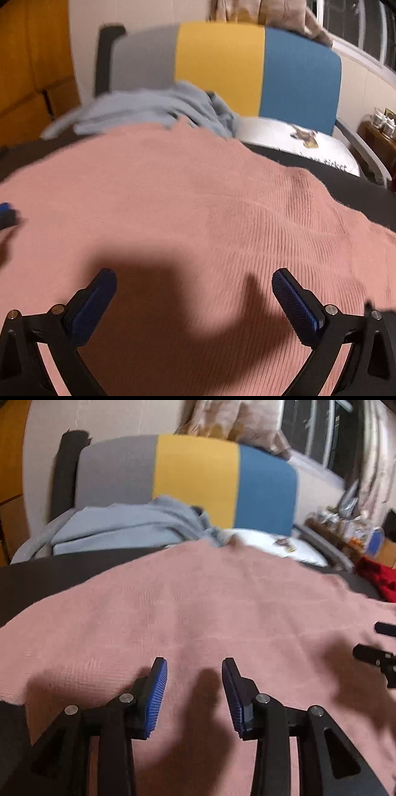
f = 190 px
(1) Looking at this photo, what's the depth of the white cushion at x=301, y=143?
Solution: Close to 524 millimetres.
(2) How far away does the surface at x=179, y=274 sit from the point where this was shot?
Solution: It's roughly 141 millimetres from the lens.
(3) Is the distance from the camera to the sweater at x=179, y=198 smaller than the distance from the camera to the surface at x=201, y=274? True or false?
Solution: False.
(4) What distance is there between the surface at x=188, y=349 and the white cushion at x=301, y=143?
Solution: The distance is about 616 millimetres.
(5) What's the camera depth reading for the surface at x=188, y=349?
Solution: 96 millimetres or so.
